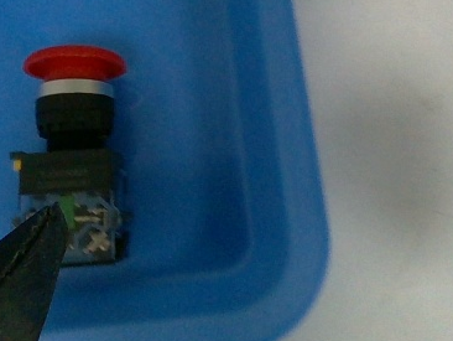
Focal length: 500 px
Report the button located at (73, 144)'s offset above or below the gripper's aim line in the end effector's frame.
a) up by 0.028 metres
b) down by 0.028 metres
b)
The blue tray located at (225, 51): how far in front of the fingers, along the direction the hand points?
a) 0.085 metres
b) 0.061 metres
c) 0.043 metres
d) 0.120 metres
d)
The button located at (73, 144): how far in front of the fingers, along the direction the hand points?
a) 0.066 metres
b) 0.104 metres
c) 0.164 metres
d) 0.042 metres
a)
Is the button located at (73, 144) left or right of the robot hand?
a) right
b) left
b)
